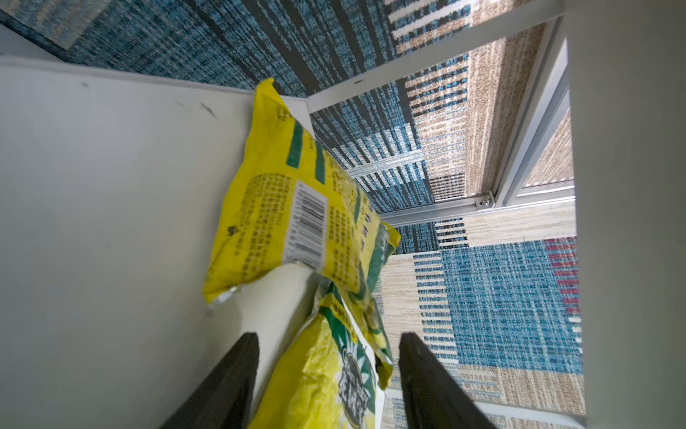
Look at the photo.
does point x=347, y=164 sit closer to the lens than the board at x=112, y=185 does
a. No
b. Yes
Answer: a
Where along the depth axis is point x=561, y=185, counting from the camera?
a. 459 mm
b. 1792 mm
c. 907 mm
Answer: a
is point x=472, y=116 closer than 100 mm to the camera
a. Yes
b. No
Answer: b
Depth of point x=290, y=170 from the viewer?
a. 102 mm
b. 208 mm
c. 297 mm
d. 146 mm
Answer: a
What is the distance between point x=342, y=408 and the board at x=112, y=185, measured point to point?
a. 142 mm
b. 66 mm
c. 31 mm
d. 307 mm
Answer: a
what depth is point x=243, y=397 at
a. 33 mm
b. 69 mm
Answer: b
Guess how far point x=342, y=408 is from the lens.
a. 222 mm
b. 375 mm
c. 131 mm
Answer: c
